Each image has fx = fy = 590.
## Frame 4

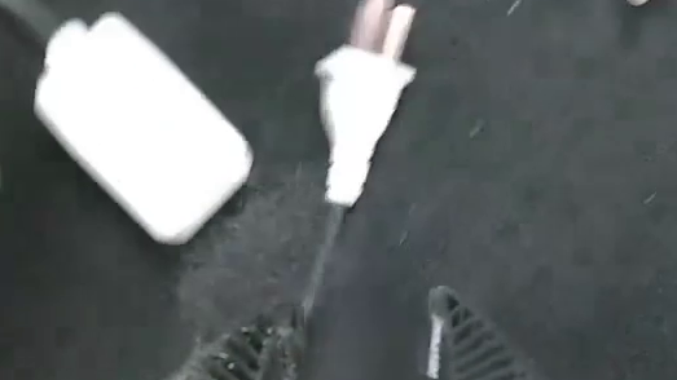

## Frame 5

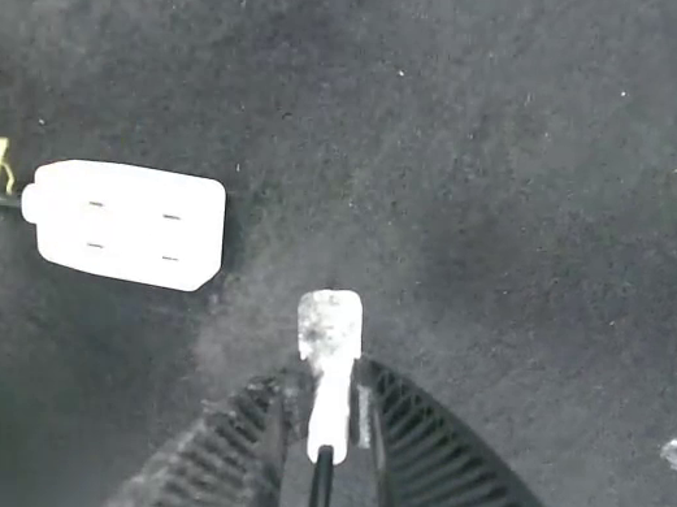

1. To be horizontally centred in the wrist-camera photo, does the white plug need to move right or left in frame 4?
Right.
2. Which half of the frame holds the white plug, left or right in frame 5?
Left.
